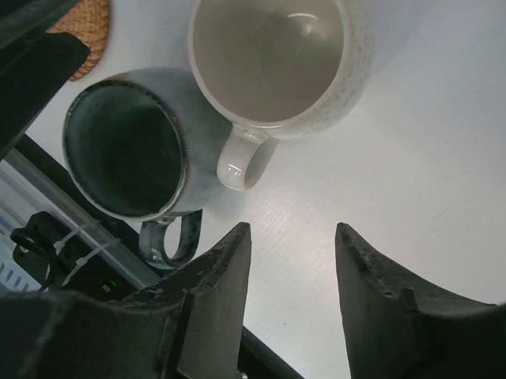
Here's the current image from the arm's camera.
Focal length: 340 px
Q: Picture this frame reflected across its horizontal center line. On which side of the grey mug located at <146, 130>, right or left, does the white mug located at <281, 51> land?
A: right
Q: When the bare cork coaster located at <85, 21> is dragged toward the photo's centre, which side of it leads, left or right?
A: right
Q: If a sideways scanning beam hits the grey mug located at <146, 130> after the white mug located at <281, 51>, is it travelling toward the right or left?
A: left
Q: Which side of the bare cork coaster located at <85, 21> would you tap to send it away from the middle of the picture, right or left?
A: right
